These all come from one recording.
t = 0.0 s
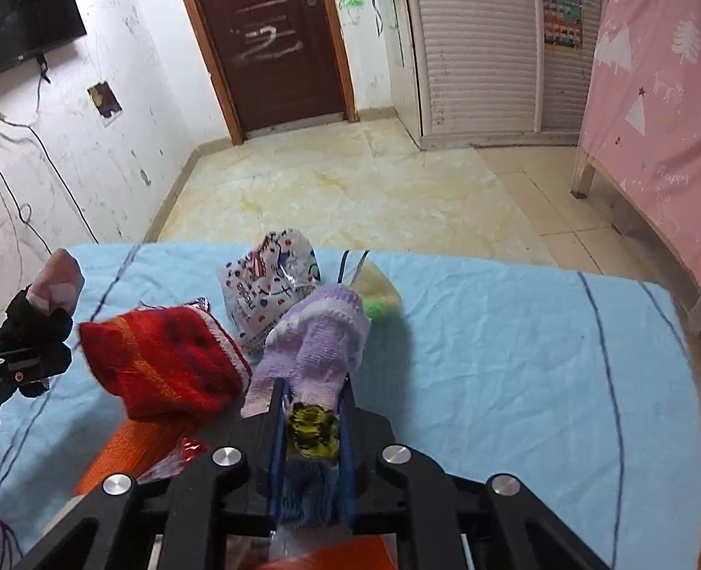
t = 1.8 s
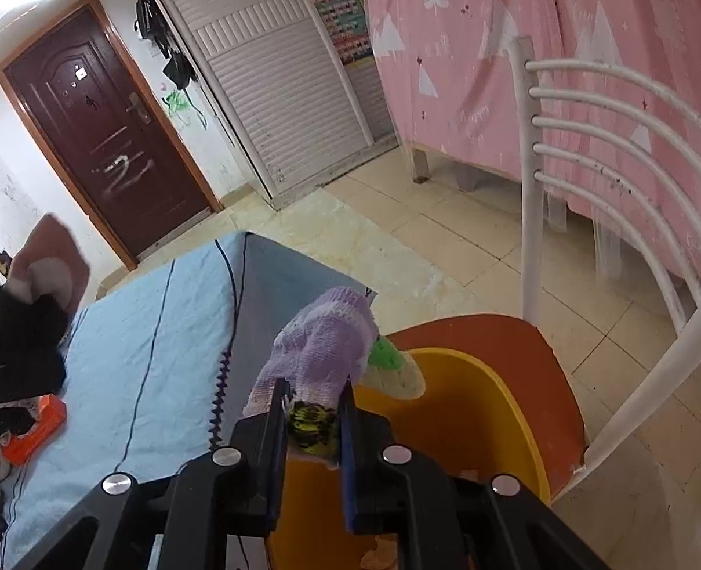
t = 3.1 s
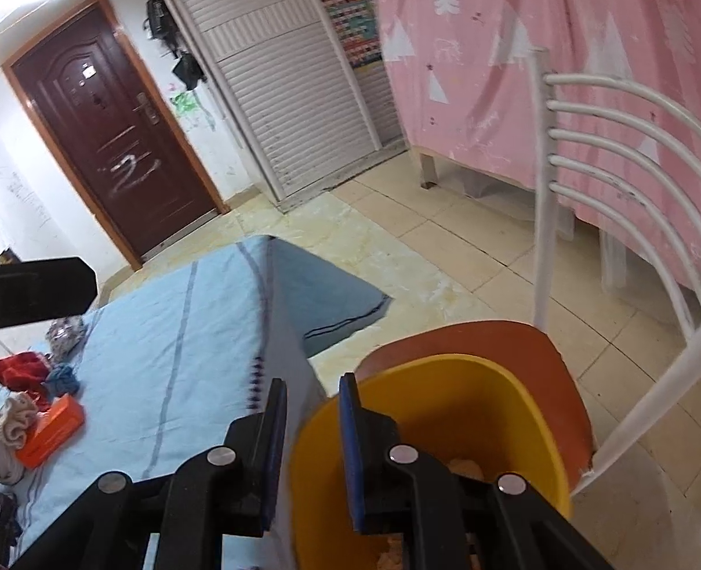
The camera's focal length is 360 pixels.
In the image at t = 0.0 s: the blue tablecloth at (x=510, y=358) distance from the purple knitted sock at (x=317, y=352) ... 120 millimeters
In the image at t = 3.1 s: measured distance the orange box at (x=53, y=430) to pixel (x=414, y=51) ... 1646 millimeters
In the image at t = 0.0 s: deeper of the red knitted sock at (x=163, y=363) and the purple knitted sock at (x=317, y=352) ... the red knitted sock
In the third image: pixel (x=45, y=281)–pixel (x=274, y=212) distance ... 2258 millimeters
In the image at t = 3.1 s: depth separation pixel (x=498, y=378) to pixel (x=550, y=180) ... 125 millimeters
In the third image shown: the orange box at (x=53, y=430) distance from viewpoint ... 213 millimeters
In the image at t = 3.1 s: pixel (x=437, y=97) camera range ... 1333 millimeters
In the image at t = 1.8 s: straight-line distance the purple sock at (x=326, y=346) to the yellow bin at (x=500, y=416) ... 221 millimeters
